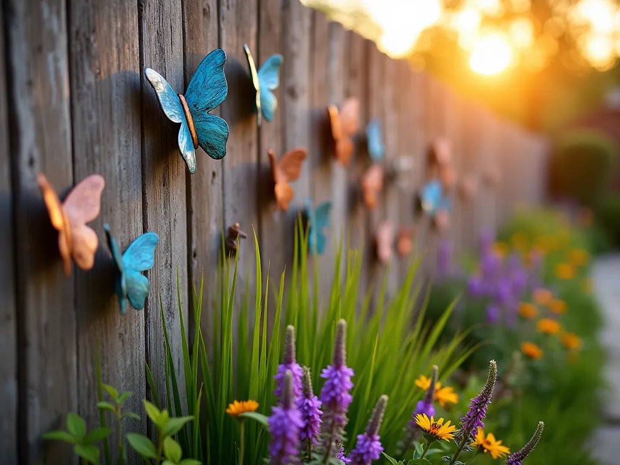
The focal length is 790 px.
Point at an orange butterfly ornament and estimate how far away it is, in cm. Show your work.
Pixel: (75, 218)
Endpoints: (72, 189), (81, 268)
Apparent size = sqrt((81 - 72)^2 + (268 - 189)^2) = 80 px
Real size ≈ 8.9 cm
Distance from the camera = focal length * real size / apparent size = 790 * 8.9 / 80 = 87.9 cm
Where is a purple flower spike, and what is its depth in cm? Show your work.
Pixel: (479, 405)
Endpoints: (465, 436), (496, 364)
Apparent size = sqrt((496 - 465)^2 + (436 - 364)^2) = 78 px
Real size ≈ 9.2 cm
Distance from the camera = focal length * real size / apparent size = 790 * 9.2 / 78 = 93.2 cm
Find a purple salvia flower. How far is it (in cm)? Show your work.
Pixel: (335, 393)
Endpoints: (329, 455), (342, 319)
Apparent size = sqrt((342 - 329)^2 + (455 - 319)^2) = 137 px
Real size ≈ 14.4 cm
Distance from the camera = focal length * real size / apparent size = 790 * 14.4 / 137 = 83.0 cm
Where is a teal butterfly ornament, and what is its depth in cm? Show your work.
Pixel: (197, 108)
Endpoints: (195, 171), (205, 57)
Apparent size = sqrt((205 - 195)^2 + (171 - 57)^2) = 114 px
Real size ≈ 15.1 cm
Distance from the camera = focal length * real size / apparent size = 790 * 15.1 / 114 = 104.6 cm
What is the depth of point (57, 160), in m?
0.888
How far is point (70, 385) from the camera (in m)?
0.915
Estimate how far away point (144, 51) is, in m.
1.006
